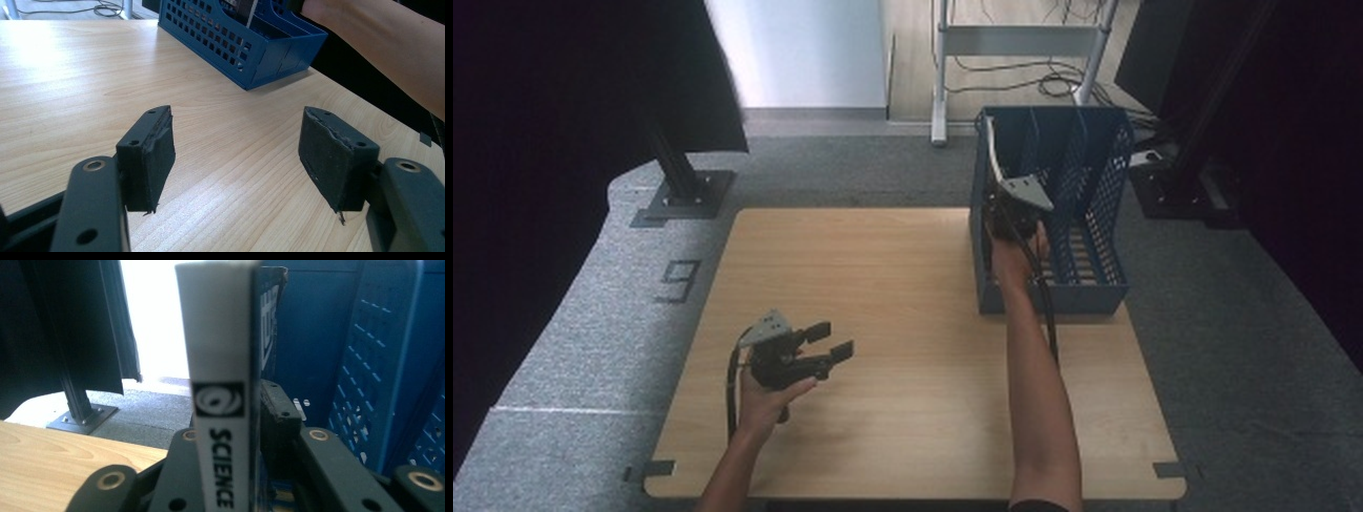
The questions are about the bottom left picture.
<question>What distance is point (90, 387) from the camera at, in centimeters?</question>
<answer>141.6</answer>
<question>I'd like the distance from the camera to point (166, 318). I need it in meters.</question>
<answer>1.665</answer>
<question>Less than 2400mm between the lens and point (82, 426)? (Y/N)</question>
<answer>Y.</answer>
